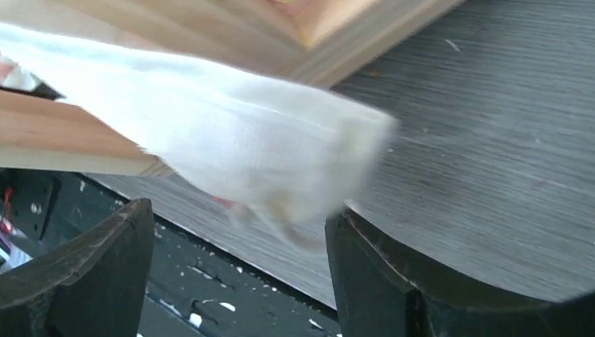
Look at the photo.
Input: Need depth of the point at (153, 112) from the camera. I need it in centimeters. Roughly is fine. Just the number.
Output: 11
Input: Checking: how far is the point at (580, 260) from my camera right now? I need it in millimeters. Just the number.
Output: 235
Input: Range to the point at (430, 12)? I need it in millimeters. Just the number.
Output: 184
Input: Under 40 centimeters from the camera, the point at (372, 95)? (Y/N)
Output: Y
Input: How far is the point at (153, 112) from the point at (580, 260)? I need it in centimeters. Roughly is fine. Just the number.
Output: 22
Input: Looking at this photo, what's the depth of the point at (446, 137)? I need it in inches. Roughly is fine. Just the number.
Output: 10
